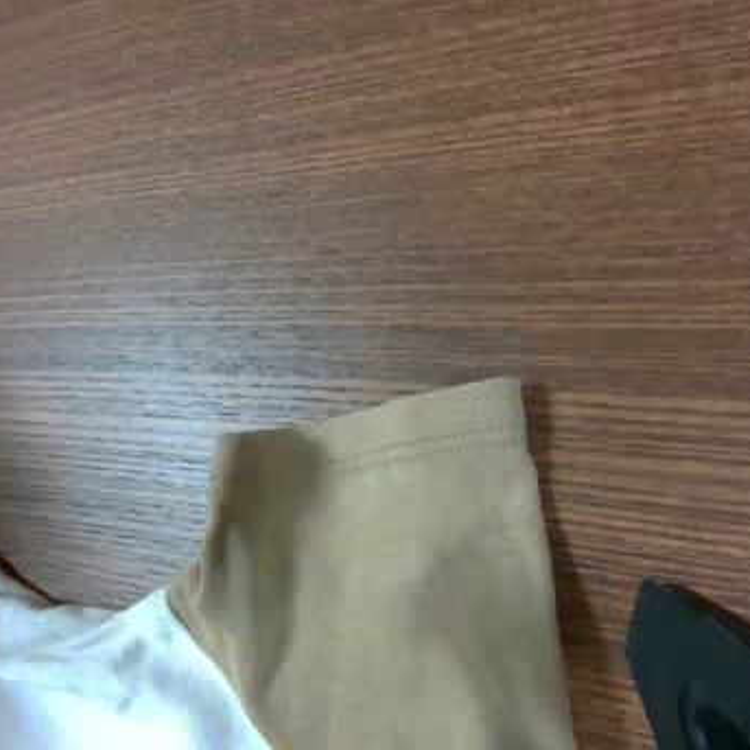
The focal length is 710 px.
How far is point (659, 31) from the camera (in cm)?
15.7
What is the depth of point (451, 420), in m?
0.151
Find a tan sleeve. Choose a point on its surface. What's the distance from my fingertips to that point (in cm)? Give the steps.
Where the fingertips would meet: at (320, 614), depth: about 9.5 cm
Tan sleeve: at (364, 604), depth: about 15.6 cm
Ahead = object depth - fingertip depth = 15.6 - 9.5 = 6.1 cm
Right of the fingertips: about 1.0 cm
Down from the fingertips: about 2.0 cm
Straight-line distance = sqrt(ahead^2 + right^2 + down^2) = sqrt(6.1^2 + 1.0^2 + 2.0^2) = 6.5 cm
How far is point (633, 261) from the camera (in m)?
0.148
